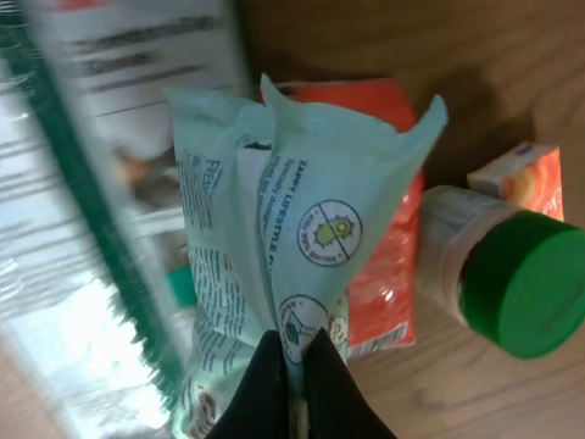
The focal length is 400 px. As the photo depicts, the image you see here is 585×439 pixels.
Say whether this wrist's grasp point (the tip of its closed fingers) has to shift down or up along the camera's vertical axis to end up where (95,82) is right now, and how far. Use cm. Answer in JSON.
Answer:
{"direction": "up", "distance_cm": 8.9}

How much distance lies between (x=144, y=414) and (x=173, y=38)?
191mm

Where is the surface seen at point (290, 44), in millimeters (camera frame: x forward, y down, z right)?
(186, -83, -1)

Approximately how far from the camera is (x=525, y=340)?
0.179 m

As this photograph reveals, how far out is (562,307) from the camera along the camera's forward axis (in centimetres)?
18.2

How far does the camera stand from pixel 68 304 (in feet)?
0.592

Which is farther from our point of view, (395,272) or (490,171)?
(490,171)

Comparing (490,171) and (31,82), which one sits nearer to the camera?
(31,82)

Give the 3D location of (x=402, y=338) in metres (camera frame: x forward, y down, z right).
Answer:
(0.233, 0.070, 0.065)

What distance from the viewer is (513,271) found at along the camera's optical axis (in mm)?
168

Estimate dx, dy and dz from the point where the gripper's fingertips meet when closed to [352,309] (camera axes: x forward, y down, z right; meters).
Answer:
(0.110, 0.012, 0.032)

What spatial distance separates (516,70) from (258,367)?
0.251 meters

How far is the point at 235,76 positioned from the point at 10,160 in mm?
97

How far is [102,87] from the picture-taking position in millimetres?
155

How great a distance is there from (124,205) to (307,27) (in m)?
0.118

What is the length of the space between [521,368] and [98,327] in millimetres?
339

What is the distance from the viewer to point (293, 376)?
7.8 centimetres

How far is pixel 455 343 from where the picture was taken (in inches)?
11.74

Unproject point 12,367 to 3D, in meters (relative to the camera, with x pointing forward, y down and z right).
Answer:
(0.181, 0.069, -0.130)

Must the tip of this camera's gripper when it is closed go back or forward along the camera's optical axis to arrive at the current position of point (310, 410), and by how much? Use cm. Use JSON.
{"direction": "back", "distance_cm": 2.4}

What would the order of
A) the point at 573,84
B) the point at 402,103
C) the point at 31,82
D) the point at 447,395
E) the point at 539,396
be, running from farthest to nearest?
the point at 539,396 → the point at 447,395 → the point at 573,84 → the point at 402,103 → the point at 31,82

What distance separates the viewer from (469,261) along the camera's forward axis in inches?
7.27

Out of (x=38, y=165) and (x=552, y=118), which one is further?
(x=552, y=118)

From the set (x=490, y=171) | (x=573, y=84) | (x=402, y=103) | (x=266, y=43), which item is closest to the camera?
(x=266, y=43)

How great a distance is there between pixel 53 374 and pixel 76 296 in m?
0.044

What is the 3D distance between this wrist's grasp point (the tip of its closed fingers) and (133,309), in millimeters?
122

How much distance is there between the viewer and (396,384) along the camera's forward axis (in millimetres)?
287
